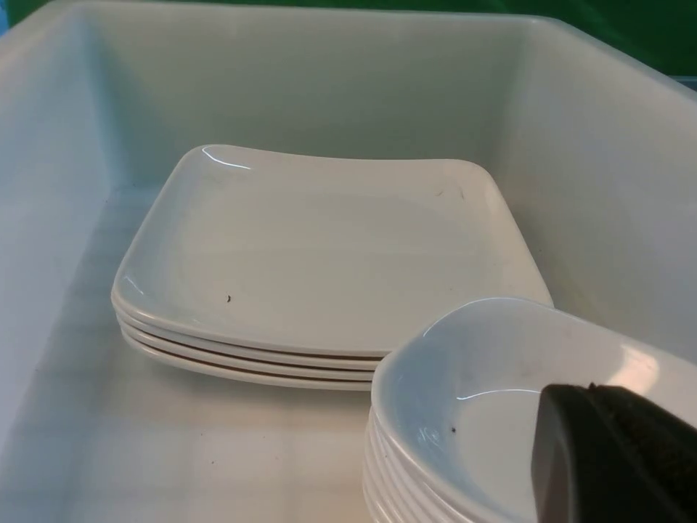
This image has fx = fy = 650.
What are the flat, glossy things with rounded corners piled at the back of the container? They are a stack of rectangular plates.
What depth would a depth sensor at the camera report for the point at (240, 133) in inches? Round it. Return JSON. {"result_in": 21}
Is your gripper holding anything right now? No, the gripper doesn't appear to be holding anything, though its dark tip is over the bowl-like dishes at the lower right.
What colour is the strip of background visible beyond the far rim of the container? The background beyond the far rim is mostly dark green.
